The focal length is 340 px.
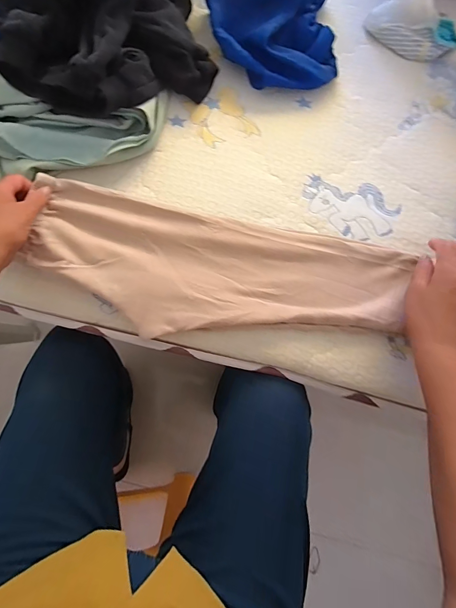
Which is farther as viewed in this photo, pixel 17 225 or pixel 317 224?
pixel 317 224

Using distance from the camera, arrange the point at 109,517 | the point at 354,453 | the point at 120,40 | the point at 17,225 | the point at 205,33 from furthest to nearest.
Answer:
the point at 354,453
the point at 205,33
the point at 109,517
the point at 120,40
the point at 17,225

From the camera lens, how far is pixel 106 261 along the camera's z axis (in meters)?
0.417

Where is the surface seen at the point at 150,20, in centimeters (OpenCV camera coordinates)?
(-11.4, -41.8, 43.8)

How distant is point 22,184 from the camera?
15.70 inches

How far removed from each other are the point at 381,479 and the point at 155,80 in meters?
1.009

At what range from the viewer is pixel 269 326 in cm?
43.4

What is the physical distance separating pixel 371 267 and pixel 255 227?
0.160 m

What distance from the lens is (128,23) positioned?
420 mm

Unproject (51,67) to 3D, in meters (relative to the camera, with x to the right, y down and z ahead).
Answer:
(-0.245, -0.329, 0.414)

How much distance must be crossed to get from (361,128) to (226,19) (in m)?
0.277

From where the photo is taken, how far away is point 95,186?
0.439 m

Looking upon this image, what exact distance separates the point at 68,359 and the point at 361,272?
414 millimetres

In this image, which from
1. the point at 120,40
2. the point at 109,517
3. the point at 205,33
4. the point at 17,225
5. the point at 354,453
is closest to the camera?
the point at 17,225

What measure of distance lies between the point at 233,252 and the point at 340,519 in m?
0.830

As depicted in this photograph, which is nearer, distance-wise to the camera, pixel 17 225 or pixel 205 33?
pixel 17 225

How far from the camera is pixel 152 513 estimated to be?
72.8 centimetres

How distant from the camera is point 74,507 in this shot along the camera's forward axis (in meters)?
0.451

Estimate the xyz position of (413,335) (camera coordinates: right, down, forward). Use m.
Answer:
(0.204, 0.029, 0.408)

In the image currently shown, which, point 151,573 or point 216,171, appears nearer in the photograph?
point 151,573

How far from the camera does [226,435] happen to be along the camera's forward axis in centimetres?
46.4

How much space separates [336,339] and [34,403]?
15.74 inches

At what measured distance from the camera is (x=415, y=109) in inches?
21.76
